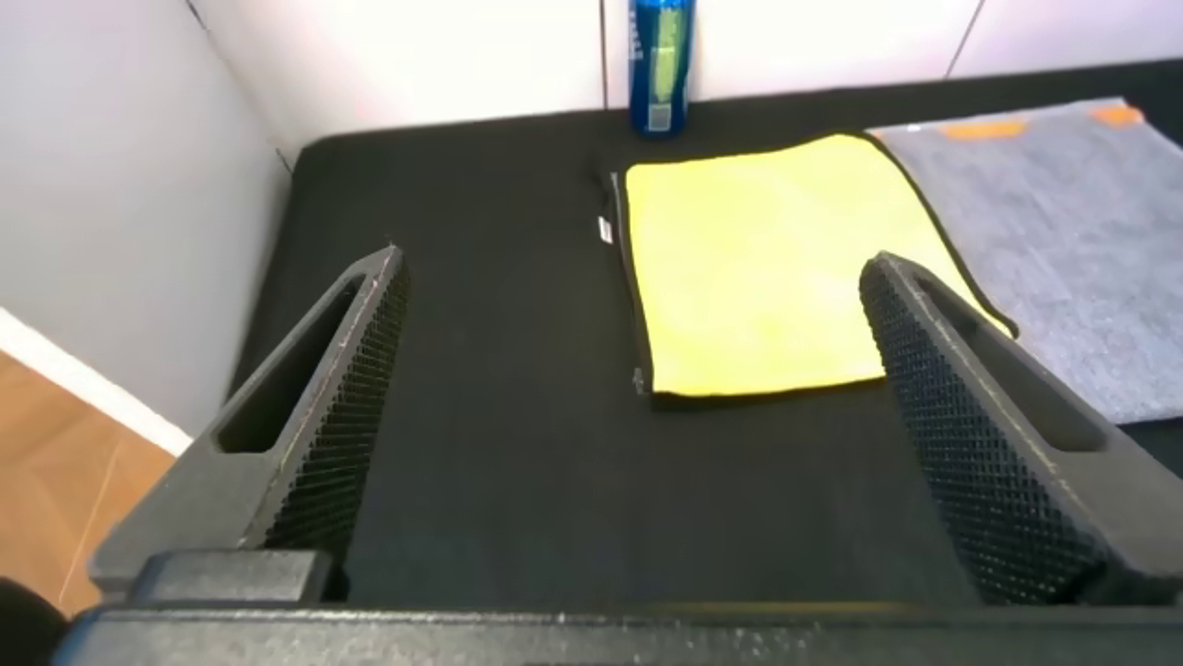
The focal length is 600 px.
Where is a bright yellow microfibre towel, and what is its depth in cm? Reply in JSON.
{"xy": [758, 228], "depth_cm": 57.6}
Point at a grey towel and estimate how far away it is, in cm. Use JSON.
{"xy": [1054, 197], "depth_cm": 58.3}
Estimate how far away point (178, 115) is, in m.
0.528
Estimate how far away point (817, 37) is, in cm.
63.8
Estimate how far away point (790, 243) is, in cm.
56.4
